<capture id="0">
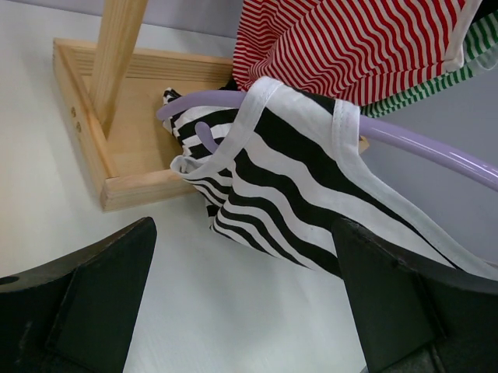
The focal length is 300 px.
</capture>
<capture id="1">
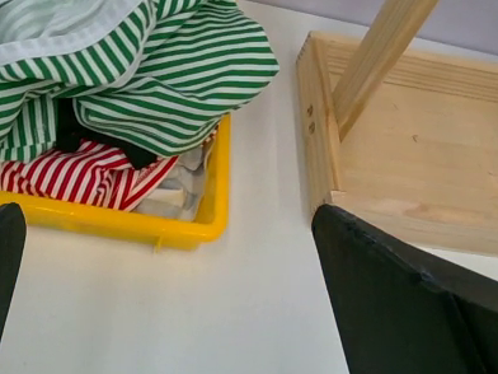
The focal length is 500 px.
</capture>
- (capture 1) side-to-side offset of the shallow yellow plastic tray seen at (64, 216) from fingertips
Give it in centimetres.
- left: 9.0 cm
